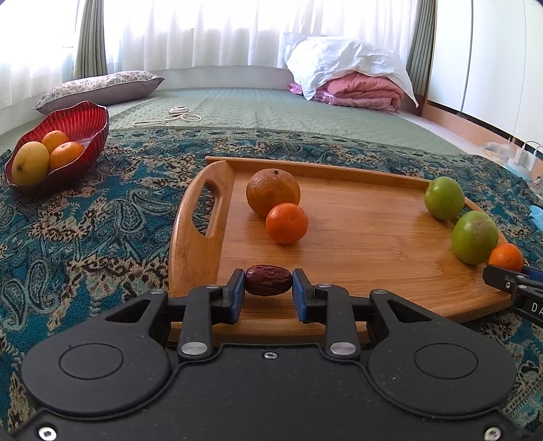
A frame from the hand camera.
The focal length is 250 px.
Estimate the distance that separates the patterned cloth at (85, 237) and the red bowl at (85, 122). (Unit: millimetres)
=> roughly 305 millimetres
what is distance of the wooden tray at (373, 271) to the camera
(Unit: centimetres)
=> The wooden tray at (373, 271) sits about 20.1 centimetres away.
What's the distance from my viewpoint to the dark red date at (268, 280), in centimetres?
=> Roughly 14.2 centimetres from the viewpoint.
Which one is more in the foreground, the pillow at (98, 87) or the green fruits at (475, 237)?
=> Going with the green fruits.
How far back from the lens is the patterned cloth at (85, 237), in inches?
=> The depth is 7.9 inches.
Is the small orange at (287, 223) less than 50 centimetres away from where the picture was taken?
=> yep
